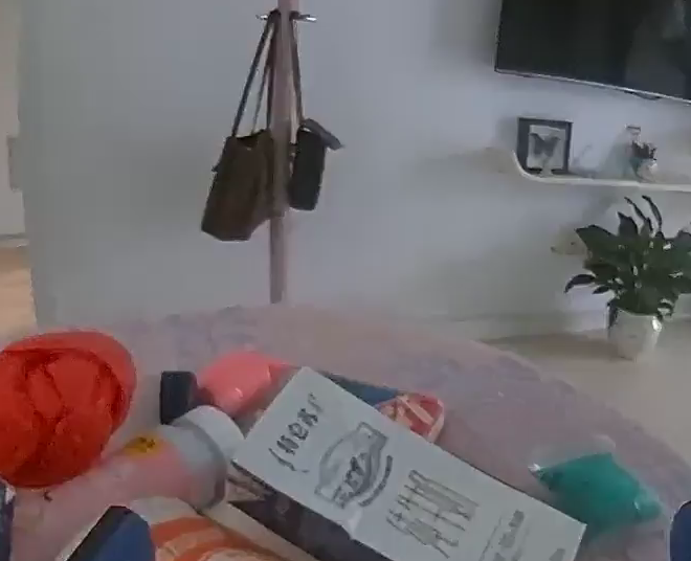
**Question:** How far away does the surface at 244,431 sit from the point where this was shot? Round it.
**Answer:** Roughly 0.4 meters.

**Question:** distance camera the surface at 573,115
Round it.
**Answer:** Roughly 2.0 meters.

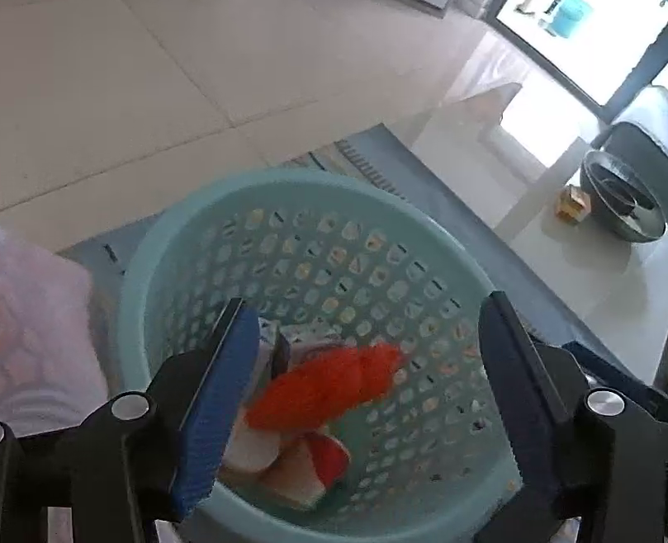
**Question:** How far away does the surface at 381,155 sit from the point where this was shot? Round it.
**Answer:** Roughly 0.8 meters.

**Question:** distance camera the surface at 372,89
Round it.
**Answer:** Roughly 1.7 meters.

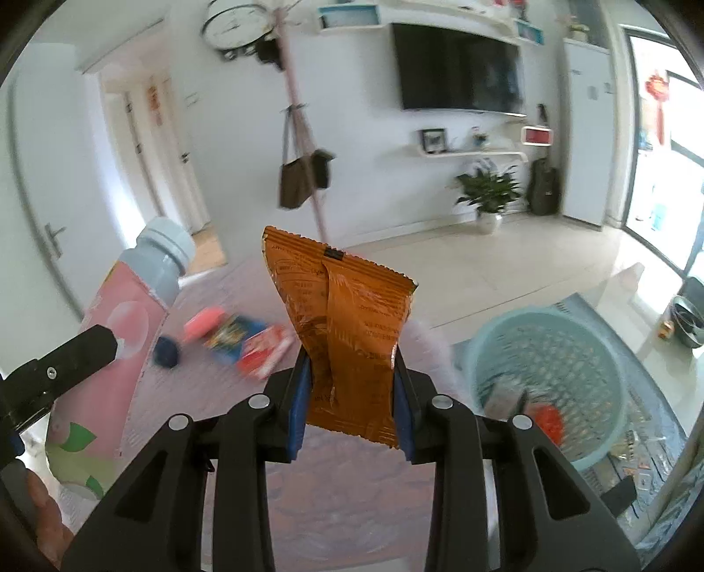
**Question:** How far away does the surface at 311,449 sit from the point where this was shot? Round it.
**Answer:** Roughly 0.2 meters.

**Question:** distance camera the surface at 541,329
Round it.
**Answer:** Roughly 0.4 meters.

